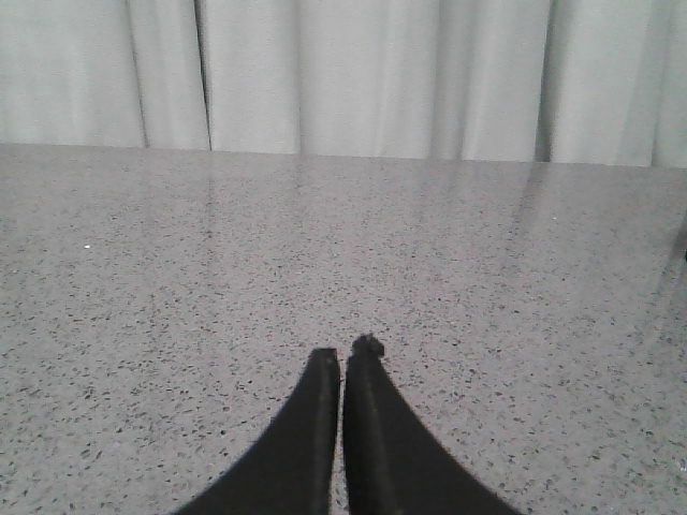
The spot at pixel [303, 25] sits 58.5 cm from the camera.
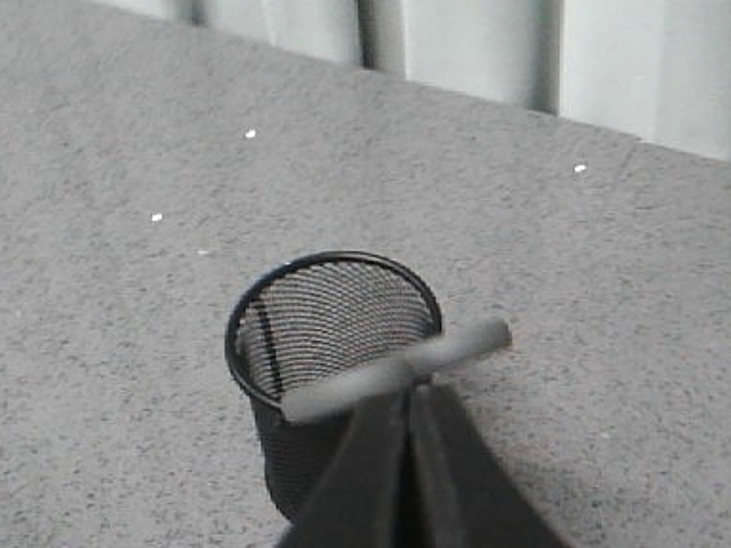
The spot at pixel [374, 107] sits 65.7 cm from the camera.
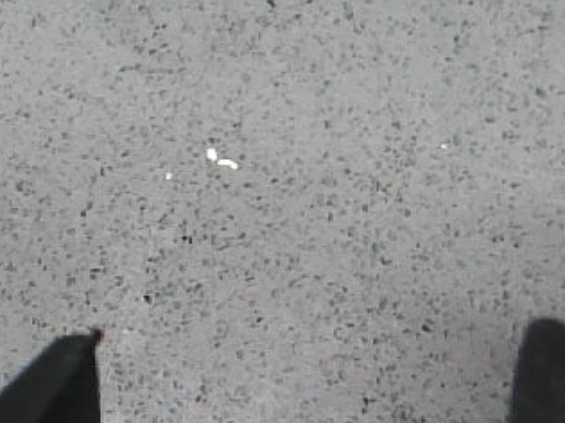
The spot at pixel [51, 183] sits 32.8 cm from the camera.
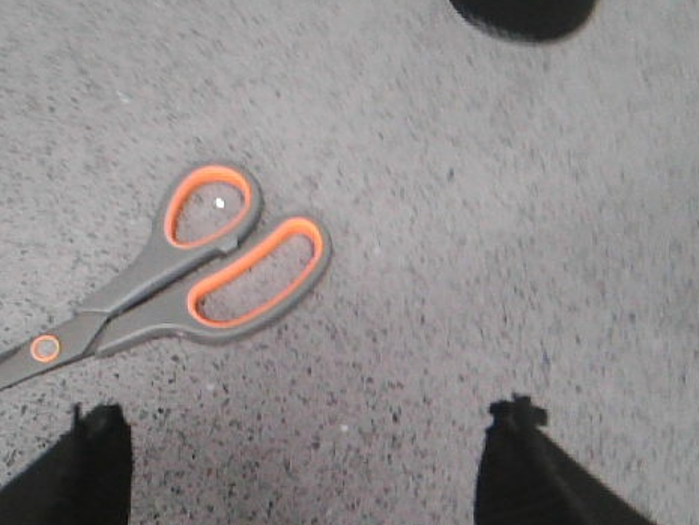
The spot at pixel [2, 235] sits 30.2 cm from the camera.
